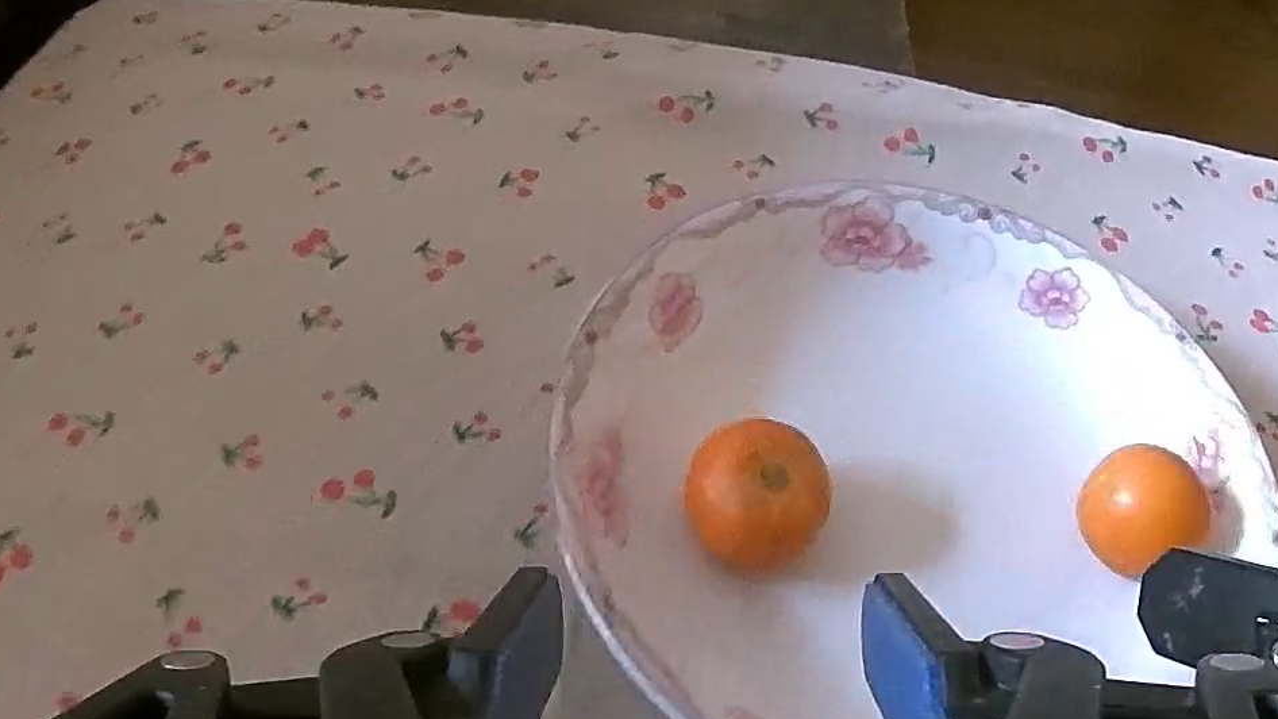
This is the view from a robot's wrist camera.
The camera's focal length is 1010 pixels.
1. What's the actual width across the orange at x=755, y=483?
3.3 centimetres
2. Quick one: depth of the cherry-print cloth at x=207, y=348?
25.0 centimetres
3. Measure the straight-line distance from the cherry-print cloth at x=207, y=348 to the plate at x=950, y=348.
20.7 centimetres
